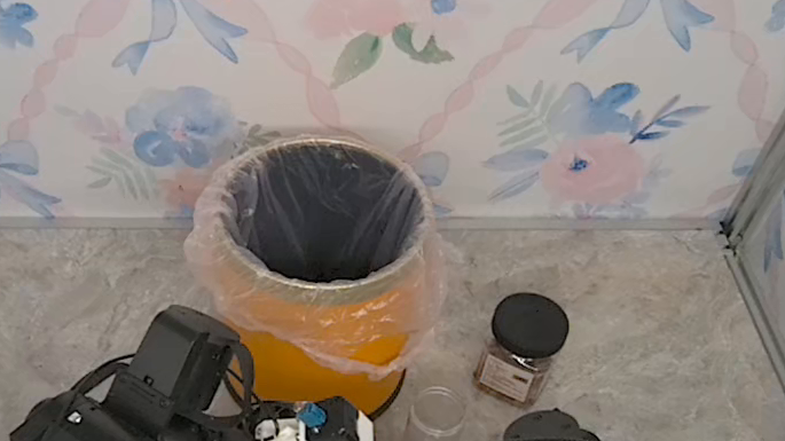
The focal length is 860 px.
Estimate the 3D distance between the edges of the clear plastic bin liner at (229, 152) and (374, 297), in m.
0.237
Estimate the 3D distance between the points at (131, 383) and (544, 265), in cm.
77.5
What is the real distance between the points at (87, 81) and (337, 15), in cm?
33.0
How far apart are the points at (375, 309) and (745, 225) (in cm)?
71.9
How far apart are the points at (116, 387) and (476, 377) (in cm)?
57.8
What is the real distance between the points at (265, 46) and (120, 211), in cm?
33.8
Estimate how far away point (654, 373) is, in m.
1.079
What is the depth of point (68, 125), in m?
1.140
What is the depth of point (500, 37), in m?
1.049
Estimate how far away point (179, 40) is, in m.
1.049
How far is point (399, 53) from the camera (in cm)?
106.3
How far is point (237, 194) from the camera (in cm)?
90.8
